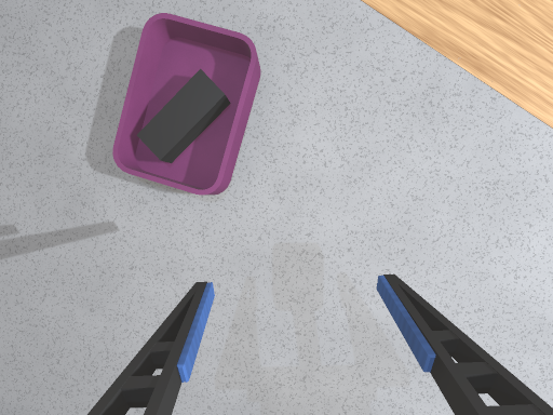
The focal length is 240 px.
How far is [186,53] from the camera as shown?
0.200 metres

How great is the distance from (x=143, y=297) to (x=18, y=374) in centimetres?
14.5

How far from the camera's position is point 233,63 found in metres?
0.198

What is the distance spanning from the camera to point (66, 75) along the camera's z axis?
210 mm

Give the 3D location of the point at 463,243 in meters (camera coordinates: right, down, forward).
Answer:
(0.152, 0.029, 0.197)

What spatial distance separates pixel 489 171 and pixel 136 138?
0.288 meters

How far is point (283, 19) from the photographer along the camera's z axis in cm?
19.7

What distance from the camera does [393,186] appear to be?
19.8 centimetres

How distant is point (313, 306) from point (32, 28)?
0.341m

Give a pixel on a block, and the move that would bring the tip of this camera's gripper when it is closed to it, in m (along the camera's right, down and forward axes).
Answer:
[184,118], offset (-0.078, -0.097, 0.093)

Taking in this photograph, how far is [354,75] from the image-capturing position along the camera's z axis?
7.70 inches

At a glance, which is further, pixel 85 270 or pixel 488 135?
pixel 85 270

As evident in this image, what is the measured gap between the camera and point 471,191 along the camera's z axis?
0.194 metres

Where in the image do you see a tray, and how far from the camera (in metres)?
(160,80), 0.202 metres

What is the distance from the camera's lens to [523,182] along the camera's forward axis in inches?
7.55

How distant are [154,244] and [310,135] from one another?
16.4cm

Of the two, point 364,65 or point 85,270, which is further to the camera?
point 85,270

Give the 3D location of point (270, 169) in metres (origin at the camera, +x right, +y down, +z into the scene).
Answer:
(-0.005, -0.032, 0.203)

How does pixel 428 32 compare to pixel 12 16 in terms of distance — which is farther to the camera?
pixel 12 16
